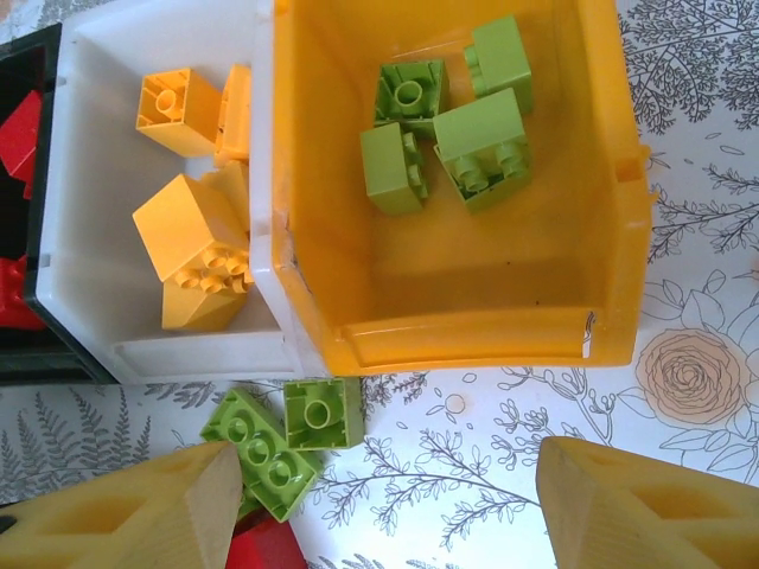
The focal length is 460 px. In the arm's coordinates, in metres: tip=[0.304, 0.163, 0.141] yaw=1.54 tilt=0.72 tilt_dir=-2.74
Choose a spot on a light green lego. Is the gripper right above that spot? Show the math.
Light green lego: pixel (496, 58)
Where the gripper would land: (481, 414)
Error right in the image ~ 0.021 m
Error up in the image ~ 0.151 m
Image right, in the arm's axes = (cos(yaw), sin(yaw)) = (cos(1.54), sin(1.54)) = (0.031, 1.000)
Image up, in the arm's axes = (-sin(yaw), cos(yaw)) = (-1.000, 0.031)
Move = error right * image right + error up * image up = 0.021 * (0.031, 1.000) + 0.151 * (-1.000, 0.031) = (-0.150, 0.026) m
Goal = tip + move = (0.304, 0.163) + (-0.150, 0.026) = (0.154, 0.189) m
Distance to move = sqrt((-0.150)**2 + 0.026**2) = 0.152 m
Lined up (within 0.02 m)? 0.152 >= 0.02, so no
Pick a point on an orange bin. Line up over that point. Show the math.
Orange bin: pixel (439, 287)
Where the gripper would land: (481, 414)
Error right in the image ~ -0.016 m
Error up in the image ~ 0.060 m
Image right, in the arm's axes = (cos(yaw), sin(yaw)) = (cos(1.54), sin(1.54)) = (0.031, 1.000)
Image up, in the arm's axes = (-sin(yaw), cos(yaw)) = (-1.000, 0.031)
Move = error right * image right + error up * image up = -0.016 * (0.031, 1.000) + 0.060 * (-1.000, 0.031) = (-0.060, -0.014) m
Goal = tip + move = (0.304, 0.163) + (-0.060, -0.014) = (0.244, 0.149) m
Distance to move = sqrt((-0.060)**2 + (-0.014)**2) = 0.062 m
Already lined up (within 0.02 m)? 0.062 >= 0.02, so no
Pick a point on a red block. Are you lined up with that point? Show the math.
Red block: pixel (19, 130)
Where the gripper would land: (481, 414)
Error right in the image ~ -0.226 m
Error up in the image ~ 0.149 m
Image right, in the arm's axes = (cos(yaw), sin(yaw)) = (cos(1.54), sin(1.54)) = (0.031, 1.000)
Image up, in the arm's axes = (-sin(yaw), cos(yaw)) = (-1.000, 0.031)
Move = error right * image right + error up * image up = -0.226 * (0.031, 1.000) + 0.149 * (-1.000, 0.031) = (-0.156, -0.221) m
Goal = tip + move = (0.304, 0.163) + (-0.156, -0.221) = (0.148, -0.058) m
Distance to move = sqrt((-0.156)**2 + (-0.221)**2) = 0.271 m
Lined up (within 0.02 m)? 0.271 >= 0.02, so no
